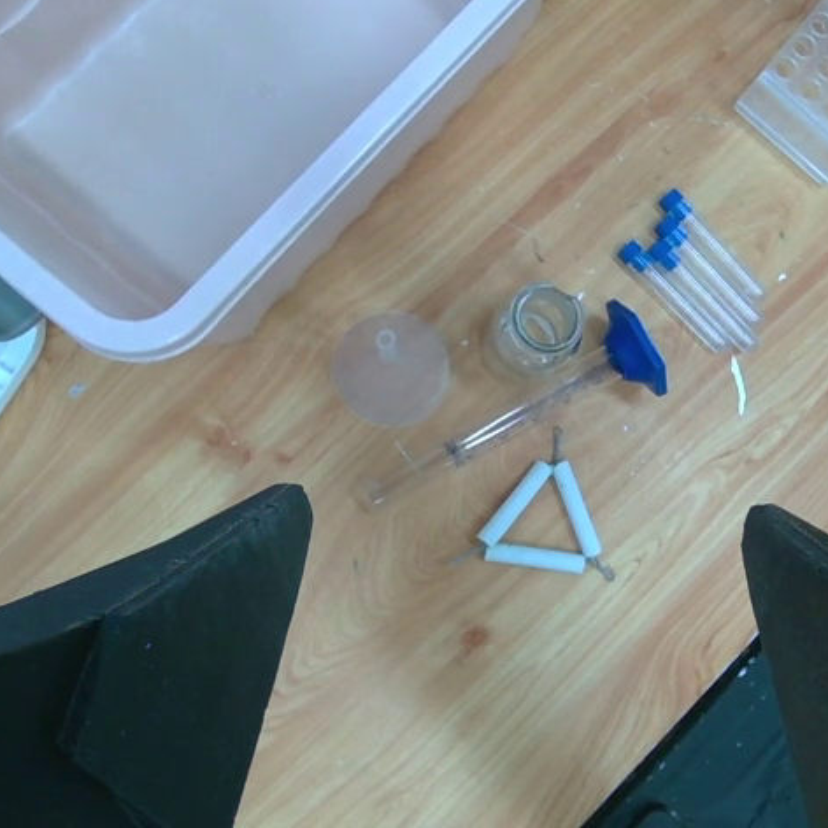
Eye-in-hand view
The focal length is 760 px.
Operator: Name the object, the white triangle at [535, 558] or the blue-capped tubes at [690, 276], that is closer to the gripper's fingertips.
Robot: the white triangle
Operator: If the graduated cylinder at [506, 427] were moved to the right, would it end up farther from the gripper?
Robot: no
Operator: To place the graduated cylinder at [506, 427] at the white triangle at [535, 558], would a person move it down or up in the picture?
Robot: down
